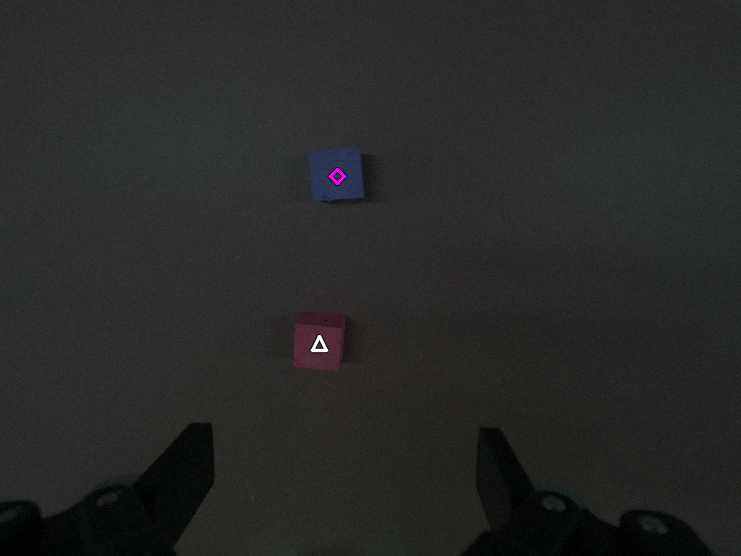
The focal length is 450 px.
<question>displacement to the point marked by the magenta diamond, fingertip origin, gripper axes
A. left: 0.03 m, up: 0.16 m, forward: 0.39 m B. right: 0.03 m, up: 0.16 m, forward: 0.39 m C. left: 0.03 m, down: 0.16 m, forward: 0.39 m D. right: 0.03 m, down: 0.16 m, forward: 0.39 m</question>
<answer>A. left: 0.03 m, up: 0.16 m, forward: 0.39 m</answer>
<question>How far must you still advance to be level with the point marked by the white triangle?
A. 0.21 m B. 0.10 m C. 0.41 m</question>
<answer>C. 0.41 m</answer>
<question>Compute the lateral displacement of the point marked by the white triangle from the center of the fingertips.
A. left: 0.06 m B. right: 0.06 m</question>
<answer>A. left: 0.06 m</answer>
